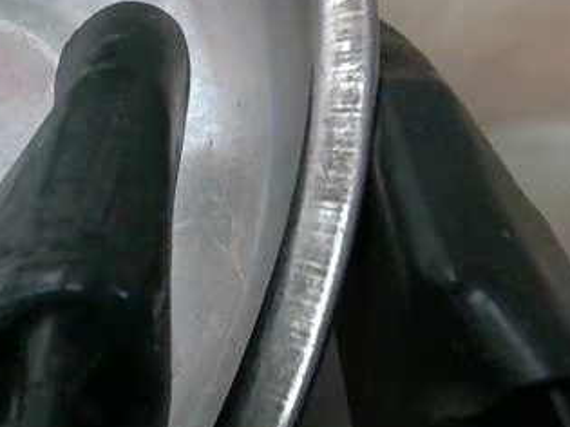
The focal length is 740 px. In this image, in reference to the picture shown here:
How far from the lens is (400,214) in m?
0.063

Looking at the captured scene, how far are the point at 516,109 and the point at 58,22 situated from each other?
3.53 inches

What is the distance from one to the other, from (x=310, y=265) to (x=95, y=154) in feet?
0.069

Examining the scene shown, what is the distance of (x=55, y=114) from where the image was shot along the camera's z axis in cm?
7.0

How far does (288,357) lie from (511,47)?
0.088 meters

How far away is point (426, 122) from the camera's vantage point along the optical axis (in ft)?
0.225

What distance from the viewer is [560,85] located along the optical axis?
123 mm

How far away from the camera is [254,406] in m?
0.063

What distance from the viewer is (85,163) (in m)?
0.062

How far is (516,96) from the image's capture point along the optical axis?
0.411 ft

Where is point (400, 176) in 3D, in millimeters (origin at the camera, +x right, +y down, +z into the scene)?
(10, -3, 65)

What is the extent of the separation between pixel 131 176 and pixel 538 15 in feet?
0.316

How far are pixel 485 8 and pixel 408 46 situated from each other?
6.1 centimetres

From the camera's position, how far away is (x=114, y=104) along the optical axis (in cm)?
6.8

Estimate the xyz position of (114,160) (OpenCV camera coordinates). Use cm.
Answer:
(-1.5, -0.5, 6.3)

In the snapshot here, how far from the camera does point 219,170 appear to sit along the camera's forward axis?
0.365 ft

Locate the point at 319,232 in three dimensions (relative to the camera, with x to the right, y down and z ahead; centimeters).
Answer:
(0.3, 0.2, 6.5)
